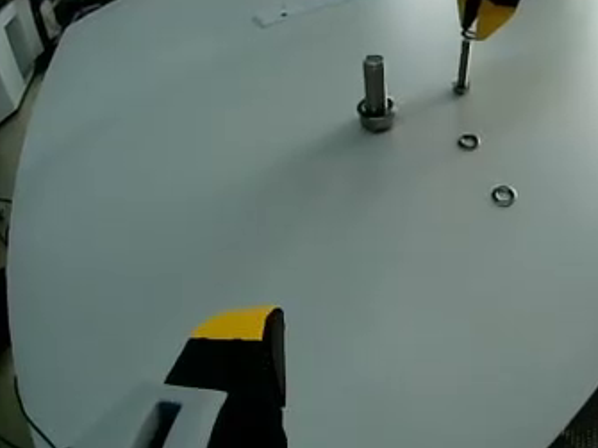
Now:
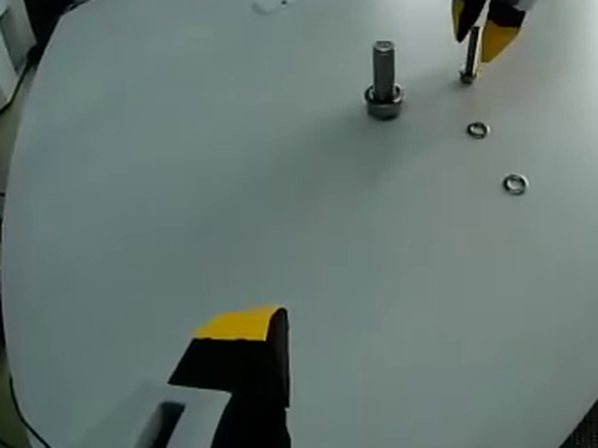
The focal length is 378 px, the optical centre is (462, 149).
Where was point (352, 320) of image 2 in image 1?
[340, 328]
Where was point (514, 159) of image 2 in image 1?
[505, 170]
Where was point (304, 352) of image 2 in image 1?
[293, 359]
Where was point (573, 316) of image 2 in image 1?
[560, 328]
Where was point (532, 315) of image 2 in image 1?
[518, 326]
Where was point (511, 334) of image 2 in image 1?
[496, 345]
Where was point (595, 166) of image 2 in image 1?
[588, 176]
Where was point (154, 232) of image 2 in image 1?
[154, 241]
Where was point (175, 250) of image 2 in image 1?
[174, 259]
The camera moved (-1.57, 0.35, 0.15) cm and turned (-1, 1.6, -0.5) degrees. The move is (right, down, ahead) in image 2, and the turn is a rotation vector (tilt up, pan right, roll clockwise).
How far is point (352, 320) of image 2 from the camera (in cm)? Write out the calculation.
In image 1: (340, 328)
Lens distortion: too large to triangulate
Depth ≈ 20.1 cm
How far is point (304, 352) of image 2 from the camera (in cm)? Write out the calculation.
In image 1: (293, 359)
Lens distortion: too large to triangulate
Depth ≈ 18.1 cm
